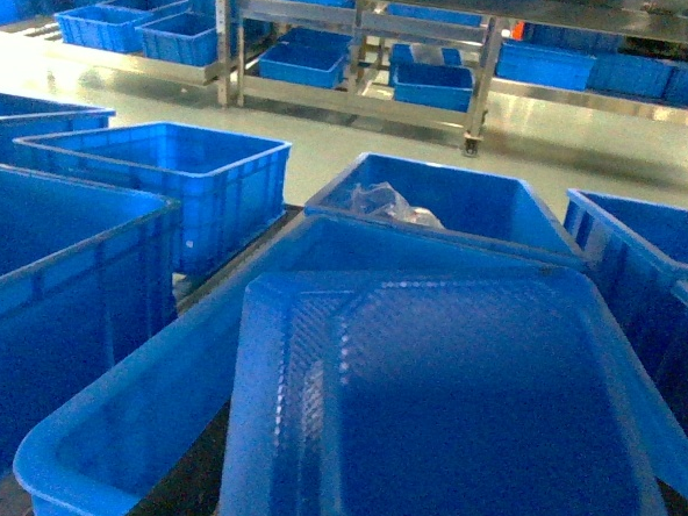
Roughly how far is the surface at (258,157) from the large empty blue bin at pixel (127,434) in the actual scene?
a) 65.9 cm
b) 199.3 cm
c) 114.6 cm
a)

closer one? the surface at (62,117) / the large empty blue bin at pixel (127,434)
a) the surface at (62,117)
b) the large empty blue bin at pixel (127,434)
b)

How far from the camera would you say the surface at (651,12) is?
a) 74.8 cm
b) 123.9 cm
a)

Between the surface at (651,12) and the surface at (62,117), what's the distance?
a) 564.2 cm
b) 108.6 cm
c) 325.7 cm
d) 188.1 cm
b)

